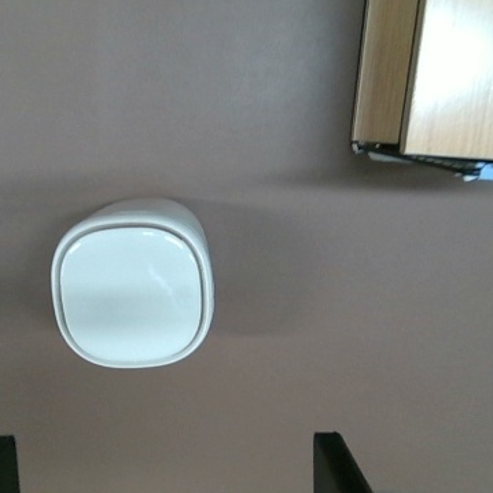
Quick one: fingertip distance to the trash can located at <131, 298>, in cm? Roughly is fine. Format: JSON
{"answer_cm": 29}
